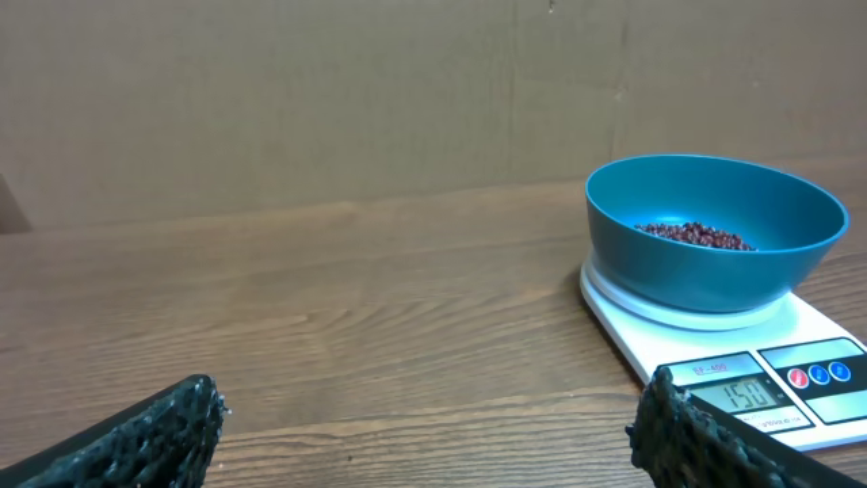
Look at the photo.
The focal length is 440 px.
Q: Must the end effector translate rightward to align with the white scale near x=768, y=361? Reply YES or NO.
A: YES
Q: Checking alignment with the bowl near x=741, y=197: does the arm go left or right? Tell me briefly.
A: Easy: right.
Q: How much approach distance remains between the fingertips and the white scale? No need to be exact. Tell me briefly.
A: Still 16 cm.
Q: remaining fingertip advance to the bowl? No need to be exact. Tell me briefly.
A: 28 cm more.
